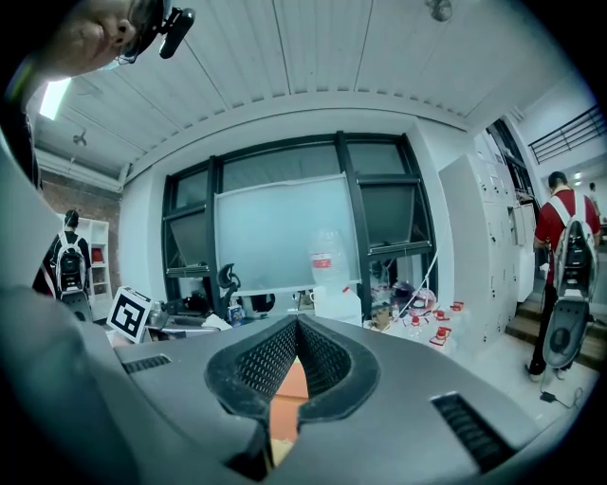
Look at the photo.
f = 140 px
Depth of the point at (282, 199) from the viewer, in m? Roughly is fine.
That's 1.50 meters.
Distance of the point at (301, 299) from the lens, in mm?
Estimated at 1596 millimeters.
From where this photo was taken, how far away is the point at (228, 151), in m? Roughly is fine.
Somewhere near 1.49 meters.
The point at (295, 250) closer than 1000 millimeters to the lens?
Nope.
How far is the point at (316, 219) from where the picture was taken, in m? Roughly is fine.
The camera is 1.48 meters from the point at (316, 219).
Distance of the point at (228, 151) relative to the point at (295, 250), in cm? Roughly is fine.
approx 150 centimeters
